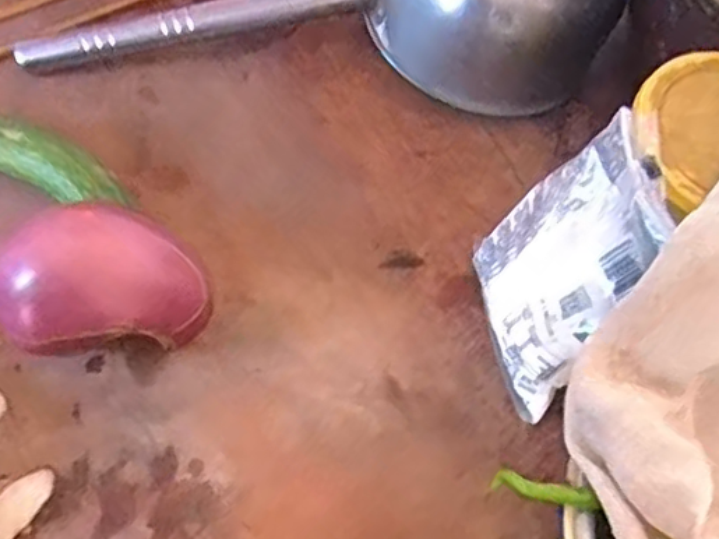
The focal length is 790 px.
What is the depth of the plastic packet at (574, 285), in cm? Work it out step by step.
Opposite edges: (626, 108), (531, 424)
Physical size ≈ 16.5 cm
Size in the image = √((626 − 531)² + (424 − 108)²) = 330 px
Distance = focal length × physical size ÷ size in the image = 790 × 16.5 ÷ 330 = 39.5 cm
